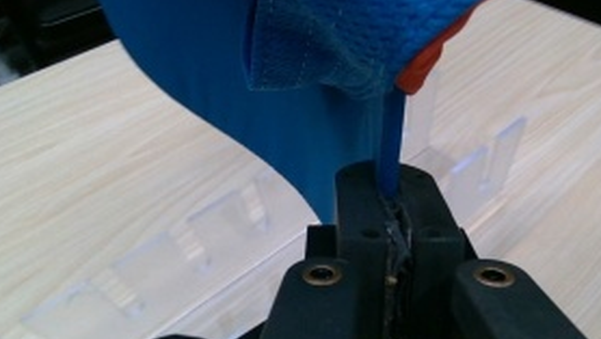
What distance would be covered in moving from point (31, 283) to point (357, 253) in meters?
0.28

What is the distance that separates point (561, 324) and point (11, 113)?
0.45m

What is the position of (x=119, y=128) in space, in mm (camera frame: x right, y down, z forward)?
(-142, -32, 387)

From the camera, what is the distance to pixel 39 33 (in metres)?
1.02

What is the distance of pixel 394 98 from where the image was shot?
0.280 feet

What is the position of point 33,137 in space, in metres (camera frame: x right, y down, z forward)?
(-0.209, -0.025, 0.388)

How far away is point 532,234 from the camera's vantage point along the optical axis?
281mm

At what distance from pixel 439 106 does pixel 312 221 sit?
6.11 inches

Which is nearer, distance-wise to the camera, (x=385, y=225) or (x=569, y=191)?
(x=385, y=225)

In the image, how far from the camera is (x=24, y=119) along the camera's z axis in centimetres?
40.4

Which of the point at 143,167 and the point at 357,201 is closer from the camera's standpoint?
the point at 357,201

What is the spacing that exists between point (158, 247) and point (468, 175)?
0.16 metres

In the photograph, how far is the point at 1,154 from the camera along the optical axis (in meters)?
0.38

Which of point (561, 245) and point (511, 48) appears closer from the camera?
point (561, 245)

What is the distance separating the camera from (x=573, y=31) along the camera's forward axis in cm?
43.5

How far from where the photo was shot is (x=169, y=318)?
25.8 centimetres

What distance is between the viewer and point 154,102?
0.41 metres

